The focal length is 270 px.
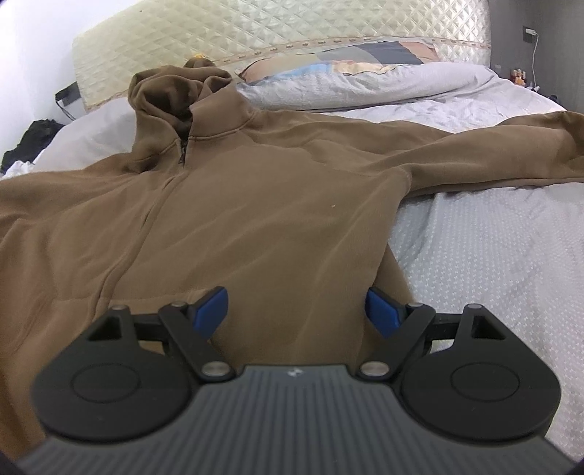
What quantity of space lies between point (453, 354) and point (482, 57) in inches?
52.62

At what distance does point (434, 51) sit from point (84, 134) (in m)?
1.224

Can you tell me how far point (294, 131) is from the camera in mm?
427

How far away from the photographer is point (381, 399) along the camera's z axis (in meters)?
0.046

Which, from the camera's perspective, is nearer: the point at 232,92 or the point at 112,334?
the point at 112,334

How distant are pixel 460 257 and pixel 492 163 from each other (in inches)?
6.22

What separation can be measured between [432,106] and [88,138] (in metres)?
0.900

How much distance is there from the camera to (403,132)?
37.1 cm

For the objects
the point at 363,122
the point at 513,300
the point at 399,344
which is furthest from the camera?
the point at 363,122

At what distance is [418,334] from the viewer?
7.2 centimetres

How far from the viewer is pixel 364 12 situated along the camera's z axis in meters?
0.696

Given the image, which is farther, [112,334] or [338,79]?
[338,79]

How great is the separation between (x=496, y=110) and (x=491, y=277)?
0.582 metres

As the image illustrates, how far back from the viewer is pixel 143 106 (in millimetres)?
403

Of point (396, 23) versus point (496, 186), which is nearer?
point (496, 186)

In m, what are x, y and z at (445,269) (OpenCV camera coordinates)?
(0.112, 0.028, 0.184)

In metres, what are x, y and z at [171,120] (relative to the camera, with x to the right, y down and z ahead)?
(-0.222, -0.198, 0.413)

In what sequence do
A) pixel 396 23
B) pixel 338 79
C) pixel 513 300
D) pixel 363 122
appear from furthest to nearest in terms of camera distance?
pixel 396 23 → pixel 338 79 → pixel 363 122 → pixel 513 300

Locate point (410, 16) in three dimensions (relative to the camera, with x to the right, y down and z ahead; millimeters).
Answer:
(422, -801, 706)

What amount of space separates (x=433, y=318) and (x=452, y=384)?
0.133ft

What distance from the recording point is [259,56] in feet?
2.507

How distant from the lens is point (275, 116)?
0.460 m

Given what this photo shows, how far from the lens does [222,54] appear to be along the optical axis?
744mm
